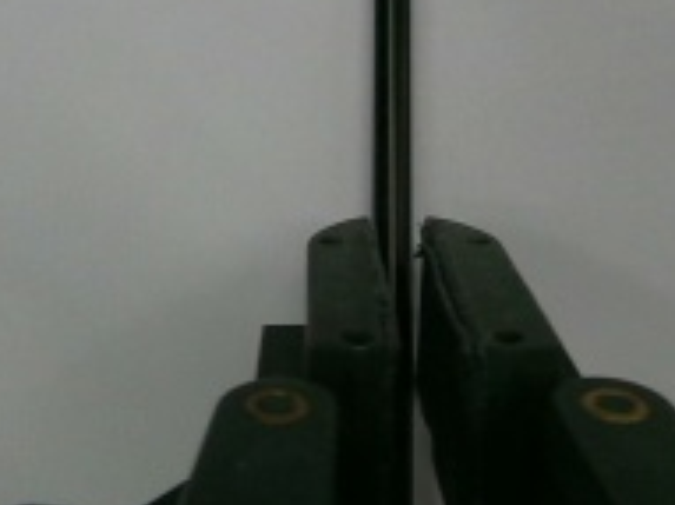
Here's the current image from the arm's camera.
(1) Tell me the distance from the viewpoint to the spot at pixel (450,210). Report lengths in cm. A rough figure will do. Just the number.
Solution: 11
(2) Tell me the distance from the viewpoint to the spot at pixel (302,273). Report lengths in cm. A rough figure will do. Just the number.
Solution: 11
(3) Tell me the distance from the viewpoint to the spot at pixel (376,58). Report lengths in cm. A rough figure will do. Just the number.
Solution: 12
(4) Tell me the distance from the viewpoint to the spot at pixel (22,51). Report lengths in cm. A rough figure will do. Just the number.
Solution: 12
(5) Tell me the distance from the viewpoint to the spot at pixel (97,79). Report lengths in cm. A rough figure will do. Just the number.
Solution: 12
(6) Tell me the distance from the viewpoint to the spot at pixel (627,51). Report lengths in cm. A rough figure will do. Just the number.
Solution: 12
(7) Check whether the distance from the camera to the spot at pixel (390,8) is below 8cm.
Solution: no
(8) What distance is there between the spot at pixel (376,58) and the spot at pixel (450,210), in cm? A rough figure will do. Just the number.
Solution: 3
